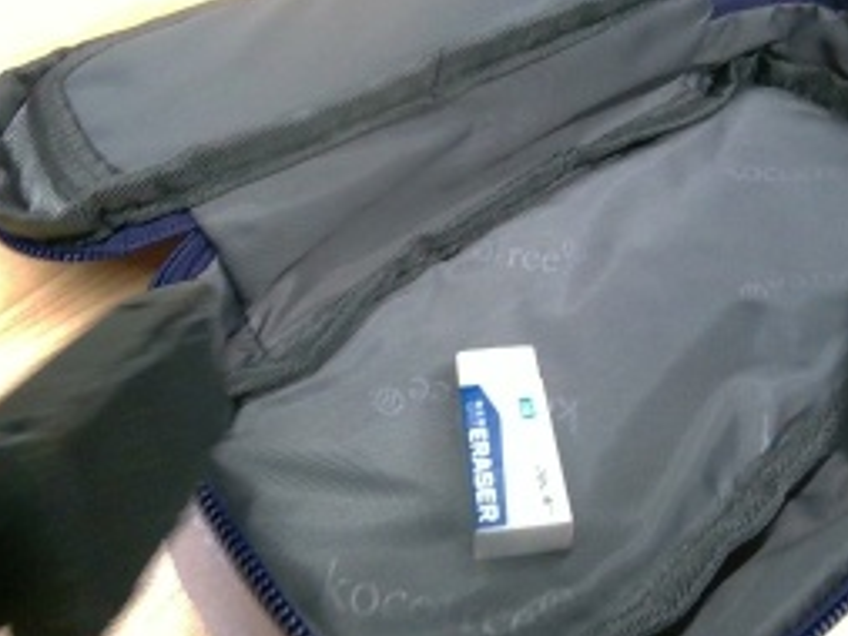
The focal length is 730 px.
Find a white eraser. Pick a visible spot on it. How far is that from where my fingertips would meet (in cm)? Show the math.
Where the fingertips would meet: pixel (518, 323), depth ≈ 11.4 cm
White eraser: pixel (517, 473), depth ≈ 14.1 cm
Forward = object depth - fingertip depth = 14.1 - 11.4 = 2.7 cm
Right of the fingertips ≈ 0.2 cm
Down from the fingertips ≈ 3.1 cm
Straight-line distance = √(forward² + right² + down²) = √(2.7² + 0.2² + 3.1²) = 4.1 cm
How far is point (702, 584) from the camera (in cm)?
12.9
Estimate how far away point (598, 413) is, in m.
0.162
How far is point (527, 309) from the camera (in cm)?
17.6
